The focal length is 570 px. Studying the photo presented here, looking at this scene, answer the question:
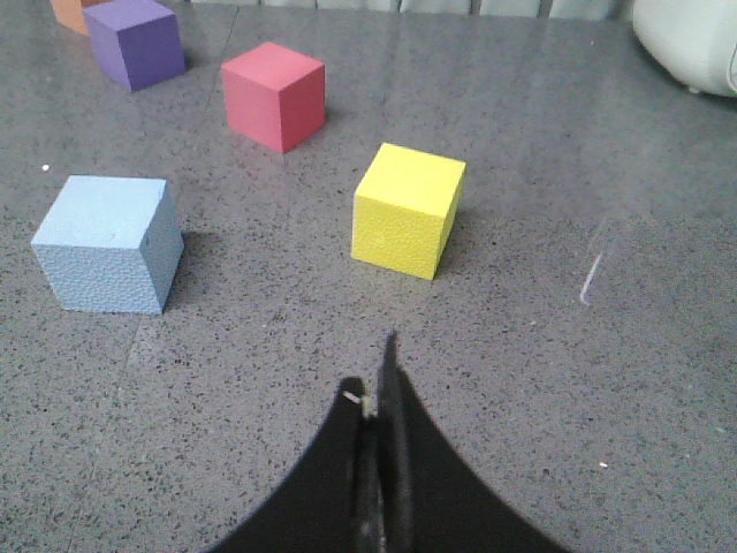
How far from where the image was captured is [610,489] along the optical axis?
29.6 centimetres

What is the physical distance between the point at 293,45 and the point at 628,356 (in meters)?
0.47

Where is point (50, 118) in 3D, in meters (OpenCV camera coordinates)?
(-0.275, -0.126, 0.499)

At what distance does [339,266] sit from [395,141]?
0.16m

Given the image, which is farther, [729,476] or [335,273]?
[335,273]

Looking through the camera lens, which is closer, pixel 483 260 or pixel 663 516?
pixel 663 516

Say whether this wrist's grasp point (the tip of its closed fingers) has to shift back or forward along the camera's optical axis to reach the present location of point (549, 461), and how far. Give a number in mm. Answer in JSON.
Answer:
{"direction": "forward", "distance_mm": 188}

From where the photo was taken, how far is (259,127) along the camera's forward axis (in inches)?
18.84

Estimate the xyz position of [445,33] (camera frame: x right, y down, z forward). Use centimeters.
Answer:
(9.4, -26.8, 66.7)

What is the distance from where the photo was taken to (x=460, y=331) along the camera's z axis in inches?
14.24

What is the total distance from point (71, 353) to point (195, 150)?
20.8 cm

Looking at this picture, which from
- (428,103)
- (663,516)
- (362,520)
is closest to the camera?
(362,520)

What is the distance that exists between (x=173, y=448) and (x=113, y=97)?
1.192 feet

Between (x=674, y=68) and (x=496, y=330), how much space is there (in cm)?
39.6

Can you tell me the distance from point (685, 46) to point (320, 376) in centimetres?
49.1

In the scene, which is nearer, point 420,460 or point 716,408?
point 420,460

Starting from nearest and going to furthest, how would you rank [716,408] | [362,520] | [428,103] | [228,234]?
[362,520], [716,408], [228,234], [428,103]

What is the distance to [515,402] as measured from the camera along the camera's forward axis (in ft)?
1.08

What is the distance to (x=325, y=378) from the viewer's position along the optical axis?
0.33 m

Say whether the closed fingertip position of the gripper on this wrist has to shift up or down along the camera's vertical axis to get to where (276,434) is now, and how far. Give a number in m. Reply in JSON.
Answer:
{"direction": "down", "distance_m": 0.061}

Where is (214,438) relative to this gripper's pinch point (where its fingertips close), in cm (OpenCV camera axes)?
(-8.3, 6.1, 18.7)

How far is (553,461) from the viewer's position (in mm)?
305

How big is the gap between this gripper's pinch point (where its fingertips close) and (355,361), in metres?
0.23

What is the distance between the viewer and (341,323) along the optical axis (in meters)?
0.36

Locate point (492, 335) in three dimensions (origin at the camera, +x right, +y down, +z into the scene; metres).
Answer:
(0.081, 0.046, 0.360)

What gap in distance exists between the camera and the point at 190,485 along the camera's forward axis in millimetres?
286

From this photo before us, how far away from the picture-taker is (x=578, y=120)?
54.7 centimetres
